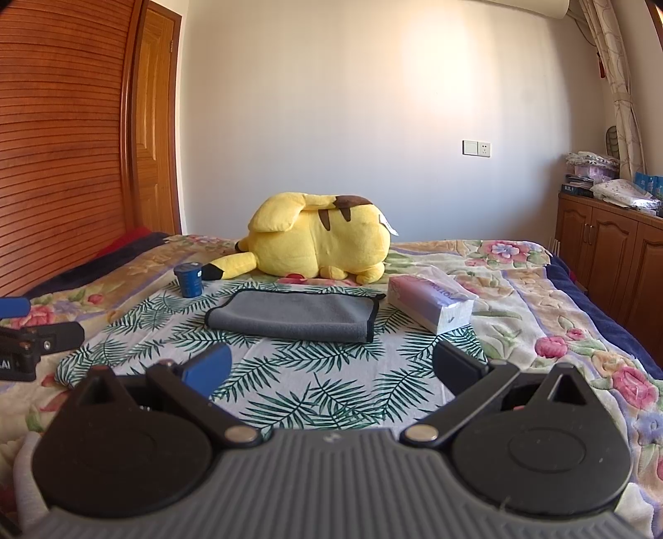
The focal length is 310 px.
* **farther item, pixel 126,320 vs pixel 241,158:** Pixel 241,158.
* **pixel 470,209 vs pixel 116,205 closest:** Pixel 116,205.
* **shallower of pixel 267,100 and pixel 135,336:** Pixel 135,336.
